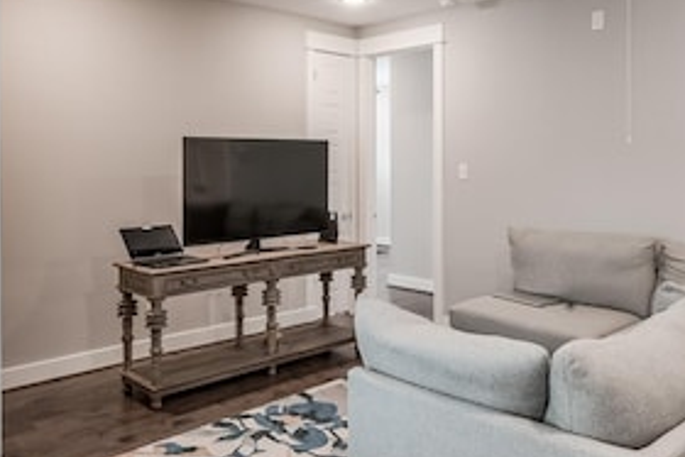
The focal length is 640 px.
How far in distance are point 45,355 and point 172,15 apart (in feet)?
8.06

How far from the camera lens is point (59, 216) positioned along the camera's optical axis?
3989 mm

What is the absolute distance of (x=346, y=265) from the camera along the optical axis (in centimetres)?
469

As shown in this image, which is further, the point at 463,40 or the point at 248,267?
the point at 463,40

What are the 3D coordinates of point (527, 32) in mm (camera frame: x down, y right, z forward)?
(-1408, 1290, 4615)

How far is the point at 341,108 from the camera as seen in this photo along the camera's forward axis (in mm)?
5648

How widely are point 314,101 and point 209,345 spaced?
7.23ft

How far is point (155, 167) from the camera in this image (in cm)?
447

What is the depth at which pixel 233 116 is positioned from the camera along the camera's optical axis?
485cm

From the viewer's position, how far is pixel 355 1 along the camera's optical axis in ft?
15.8

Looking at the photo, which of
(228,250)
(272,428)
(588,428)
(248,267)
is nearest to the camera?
(588,428)

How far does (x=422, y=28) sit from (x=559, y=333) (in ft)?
9.16

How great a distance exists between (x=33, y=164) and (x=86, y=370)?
4.49ft

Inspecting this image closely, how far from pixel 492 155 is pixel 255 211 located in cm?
182

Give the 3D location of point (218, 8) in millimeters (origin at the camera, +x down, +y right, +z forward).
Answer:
(-1678, -956, 4727)

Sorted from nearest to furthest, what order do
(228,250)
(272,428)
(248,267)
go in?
(272,428)
(248,267)
(228,250)

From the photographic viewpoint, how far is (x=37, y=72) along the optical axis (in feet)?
12.5

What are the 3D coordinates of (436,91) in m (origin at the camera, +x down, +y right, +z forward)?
(-1.10, 0.72, 5.13)

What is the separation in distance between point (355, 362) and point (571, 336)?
1.55 m

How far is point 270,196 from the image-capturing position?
4.47 metres

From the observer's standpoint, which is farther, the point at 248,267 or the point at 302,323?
the point at 302,323

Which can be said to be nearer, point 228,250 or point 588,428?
point 588,428

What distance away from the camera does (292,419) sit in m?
3.45
